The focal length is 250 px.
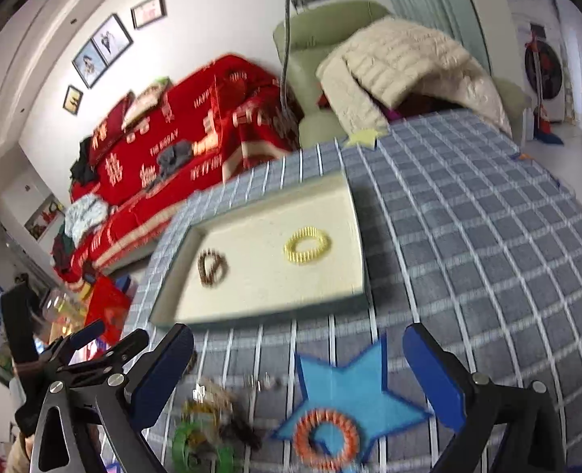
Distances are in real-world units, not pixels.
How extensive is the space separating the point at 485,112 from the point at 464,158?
45.4 cm

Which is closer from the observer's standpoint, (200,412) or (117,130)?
(200,412)

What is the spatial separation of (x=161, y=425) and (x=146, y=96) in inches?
78.31

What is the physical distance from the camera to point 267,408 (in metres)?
0.186

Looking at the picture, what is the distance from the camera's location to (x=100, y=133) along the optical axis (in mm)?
1524

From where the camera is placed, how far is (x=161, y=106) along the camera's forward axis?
4.817 feet

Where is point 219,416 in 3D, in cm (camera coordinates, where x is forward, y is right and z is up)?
(19.4, -7.4, -17.8)

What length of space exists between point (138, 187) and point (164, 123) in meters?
0.583

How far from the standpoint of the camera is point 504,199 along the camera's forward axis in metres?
0.224

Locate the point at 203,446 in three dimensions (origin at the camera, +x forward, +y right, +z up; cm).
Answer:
(17.2, -9.1, -20.8)

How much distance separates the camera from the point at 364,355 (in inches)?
7.40

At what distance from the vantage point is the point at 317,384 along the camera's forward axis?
0.612ft

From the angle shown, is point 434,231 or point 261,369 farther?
point 434,231

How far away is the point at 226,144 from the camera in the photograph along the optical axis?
98.6cm

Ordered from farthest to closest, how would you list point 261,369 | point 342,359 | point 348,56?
point 348,56 → point 261,369 → point 342,359

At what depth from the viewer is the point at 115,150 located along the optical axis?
1.655 meters

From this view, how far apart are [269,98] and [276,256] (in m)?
1.120
